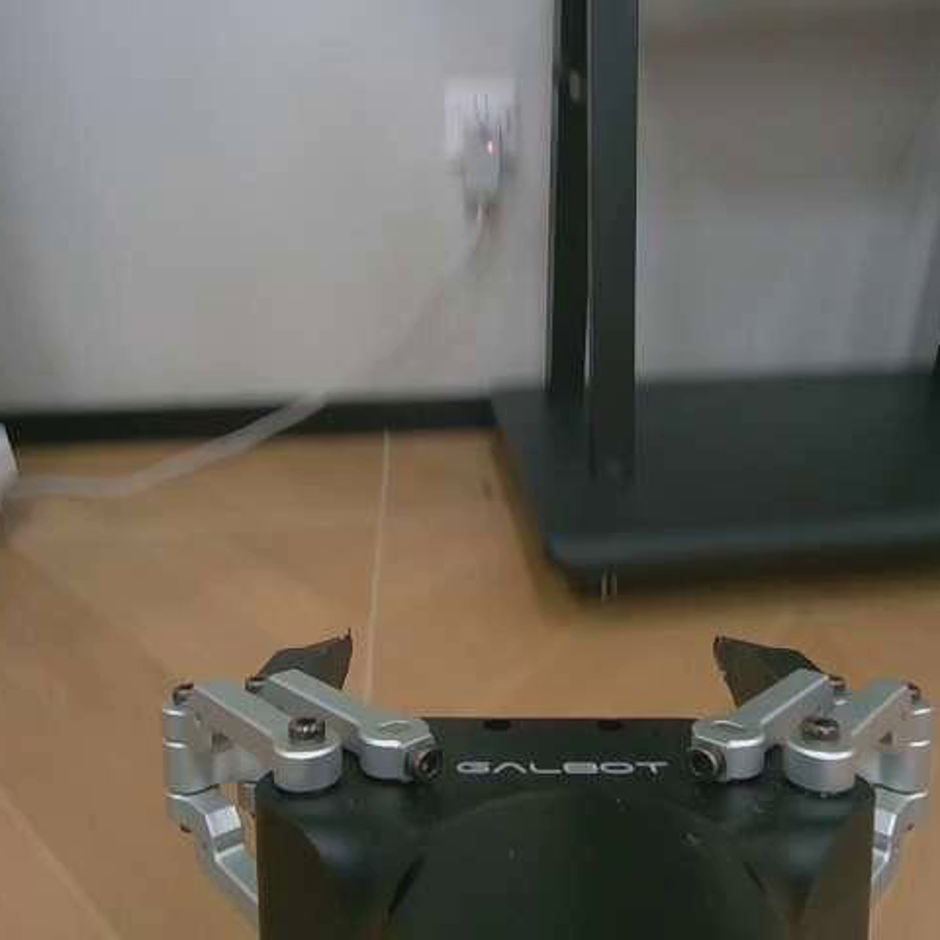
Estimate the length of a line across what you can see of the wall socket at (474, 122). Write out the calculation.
Actual span ≈ 8.1 cm
Edges: (445, 122), (516, 122)
Apparent span = 516 − 445 = 71 px
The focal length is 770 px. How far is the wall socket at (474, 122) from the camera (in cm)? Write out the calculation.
Depth = focal length × actual span ÷ apparent span = 770 × 8.1 ÷ 71 = 87.8 cm
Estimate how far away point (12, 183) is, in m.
0.863
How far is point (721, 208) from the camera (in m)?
0.954
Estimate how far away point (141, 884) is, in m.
0.433
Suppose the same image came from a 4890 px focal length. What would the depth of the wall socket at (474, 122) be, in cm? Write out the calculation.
Depth = focal length × actual span ÷ apparent span = 4890 × 8.1 ÷ 71 = 557.9 cm
